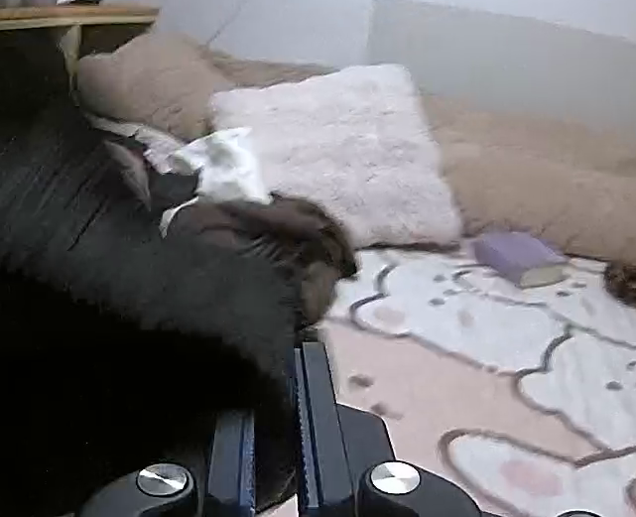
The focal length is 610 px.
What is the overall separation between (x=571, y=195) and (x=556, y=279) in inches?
7.39

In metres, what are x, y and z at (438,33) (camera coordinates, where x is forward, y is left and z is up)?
(1.294, -0.276, 0.500)

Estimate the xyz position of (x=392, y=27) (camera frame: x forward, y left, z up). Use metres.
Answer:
(1.316, -0.175, 0.521)

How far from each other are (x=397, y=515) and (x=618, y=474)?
547 millimetres

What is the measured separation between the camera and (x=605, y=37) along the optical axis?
3.927 ft

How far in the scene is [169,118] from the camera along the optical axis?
3.714 feet

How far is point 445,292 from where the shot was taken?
0.864 metres

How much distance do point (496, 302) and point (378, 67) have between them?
50.9cm

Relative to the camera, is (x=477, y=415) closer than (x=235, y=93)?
Yes

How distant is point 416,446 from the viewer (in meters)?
0.547

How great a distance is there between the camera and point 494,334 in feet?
2.503

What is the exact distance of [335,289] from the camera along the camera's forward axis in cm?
83.5

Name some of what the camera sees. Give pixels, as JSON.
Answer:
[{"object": "black ribbed garment", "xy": [33, 276]}]

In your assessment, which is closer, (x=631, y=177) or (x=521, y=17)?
(x=631, y=177)

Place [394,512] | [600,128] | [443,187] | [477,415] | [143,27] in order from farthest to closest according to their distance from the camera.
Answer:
1. [143,27]
2. [600,128]
3. [443,187]
4. [477,415]
5. [394,512]

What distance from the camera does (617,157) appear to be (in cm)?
110.2

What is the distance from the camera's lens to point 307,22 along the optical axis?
4.463 ft
